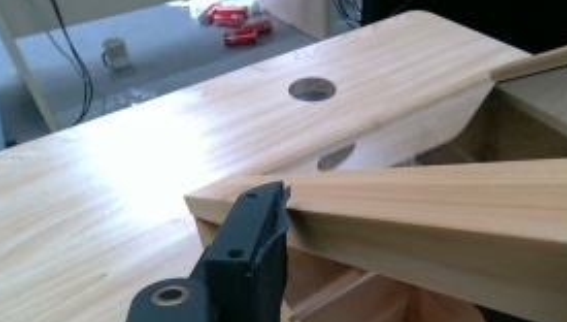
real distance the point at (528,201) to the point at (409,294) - 7 inches.
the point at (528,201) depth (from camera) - 3 inches.
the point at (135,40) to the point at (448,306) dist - 87 inches.
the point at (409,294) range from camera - 9 inches.
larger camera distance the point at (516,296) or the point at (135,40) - The point at (135,40).
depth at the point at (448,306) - 8 inches.
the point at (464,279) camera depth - 3 inches.
